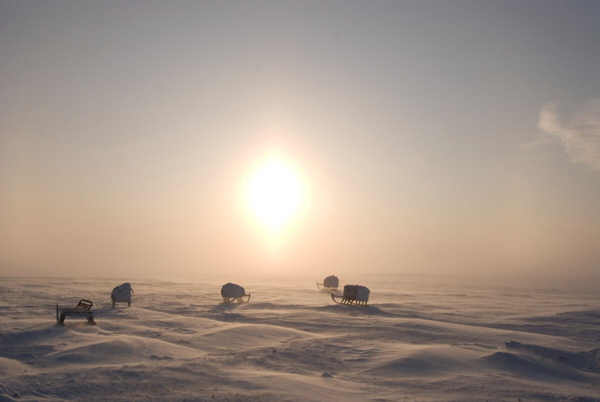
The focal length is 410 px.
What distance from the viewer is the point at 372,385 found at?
13828 mm

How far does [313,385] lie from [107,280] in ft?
251

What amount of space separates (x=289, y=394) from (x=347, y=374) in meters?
3.91

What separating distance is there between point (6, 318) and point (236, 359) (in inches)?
690

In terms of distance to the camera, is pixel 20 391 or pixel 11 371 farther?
pixel 11 371

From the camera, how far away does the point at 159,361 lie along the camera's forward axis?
1577 cm

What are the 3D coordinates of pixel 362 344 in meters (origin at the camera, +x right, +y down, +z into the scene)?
(3.08, 7.08, 20.33)

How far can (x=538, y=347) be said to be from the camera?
772 inches

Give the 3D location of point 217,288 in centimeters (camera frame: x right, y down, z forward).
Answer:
(-1243, 1318, 6212)

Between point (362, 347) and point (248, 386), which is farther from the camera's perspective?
point (362, 347)

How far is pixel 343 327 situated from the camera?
24.9 metres

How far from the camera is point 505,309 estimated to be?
3897cm

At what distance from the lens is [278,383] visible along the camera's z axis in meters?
13.1

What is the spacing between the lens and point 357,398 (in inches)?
482

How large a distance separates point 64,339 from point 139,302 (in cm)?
1956

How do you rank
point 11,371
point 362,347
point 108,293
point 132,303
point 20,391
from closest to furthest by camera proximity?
point 20,391
point 11,371
point 362,347
point 132,303
point 108,293

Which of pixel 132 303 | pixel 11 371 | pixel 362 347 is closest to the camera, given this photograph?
pixel 11 371

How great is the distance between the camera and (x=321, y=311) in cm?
3309

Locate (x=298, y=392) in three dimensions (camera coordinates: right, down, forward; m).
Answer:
(-0.04, 5.78, 12.40)

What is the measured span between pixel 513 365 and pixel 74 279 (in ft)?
252

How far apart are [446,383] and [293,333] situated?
411 inches

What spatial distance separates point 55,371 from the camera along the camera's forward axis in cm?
1386

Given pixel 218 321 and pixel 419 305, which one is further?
pixel 419 305
